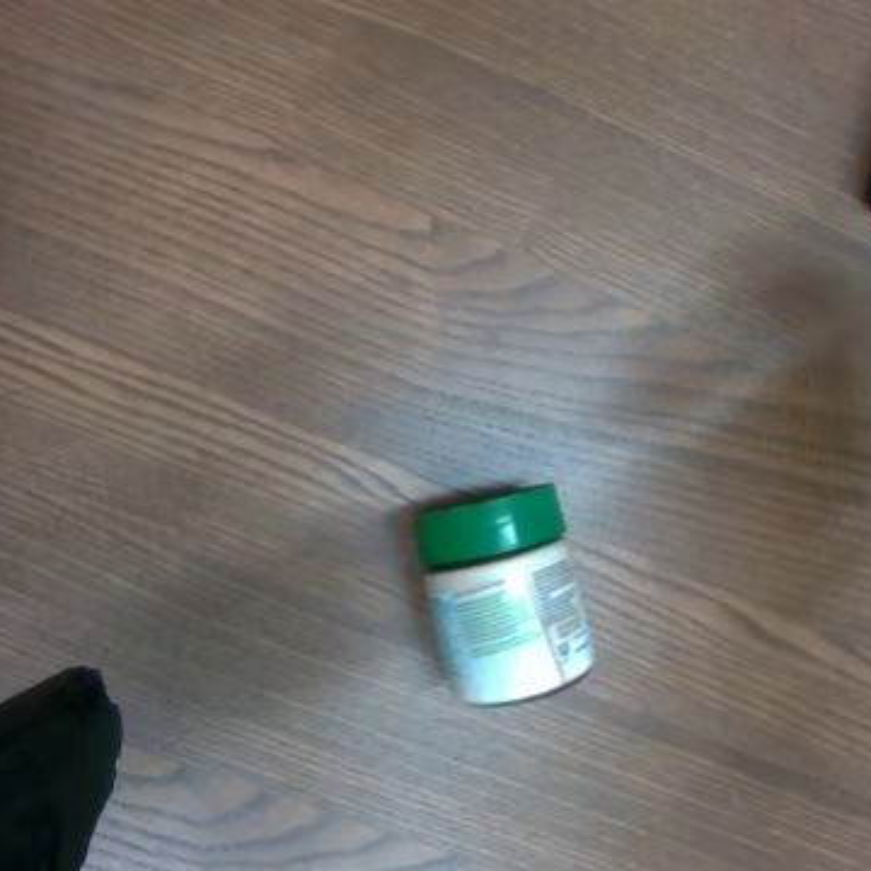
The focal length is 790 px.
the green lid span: 6.0 centimeters
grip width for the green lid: 2.4 centimeters
